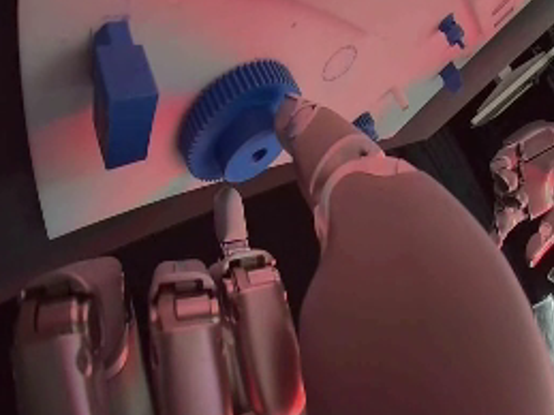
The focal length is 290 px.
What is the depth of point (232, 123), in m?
0.12
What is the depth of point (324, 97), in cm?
17.5
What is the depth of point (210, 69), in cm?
10.0
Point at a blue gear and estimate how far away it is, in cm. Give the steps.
Location: (227, 135)
Edges: (202, 178), (279, 62)
Apparent size = sqrt((279 - 202)^2 + (178 - 62)^2) = 139 px
Real size: about 5.6 cm
Distance = focal length * real size / apparent size = 290 * 5.6 / 139 = 11.7 cm
